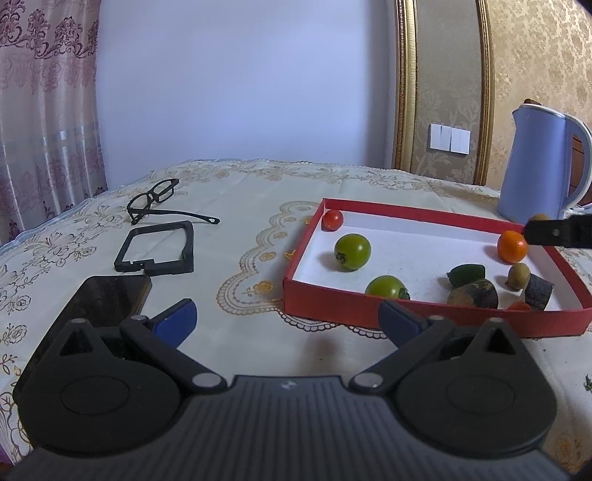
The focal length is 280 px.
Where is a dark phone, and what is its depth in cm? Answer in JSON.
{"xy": [106, 299], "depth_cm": 19.8}
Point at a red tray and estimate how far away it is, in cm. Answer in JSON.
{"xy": [416, 244], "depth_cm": 30.5}
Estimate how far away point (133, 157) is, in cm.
101.6
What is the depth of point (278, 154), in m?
0.991
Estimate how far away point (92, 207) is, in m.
0.437
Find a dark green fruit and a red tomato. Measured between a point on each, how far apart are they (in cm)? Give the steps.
Dark green fruit: pixel (352, 249), depth ≈ 24.9 cm
Red tomato: pixel (332, 221), depth ≈ 33.3 cm
Difference across the image ≈ 3.0 cm
Depth difference = 33.3 - 24.9 = 8.4 cm
Straight-line distance = √(difference across the image² + depth difference²) = √(3.0² + 8.4²) = 8.9 cm
